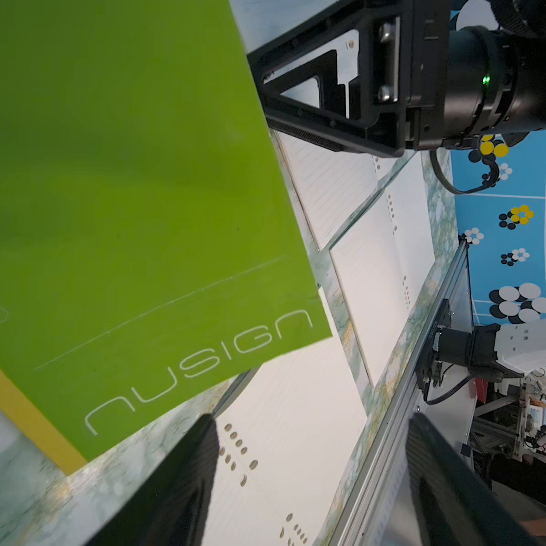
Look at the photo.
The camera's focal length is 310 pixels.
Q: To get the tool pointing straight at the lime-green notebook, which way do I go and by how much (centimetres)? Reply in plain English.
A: The end effector points straight at the lime-green notebook after shifting 12.4 cm left and 3.1 cm up.
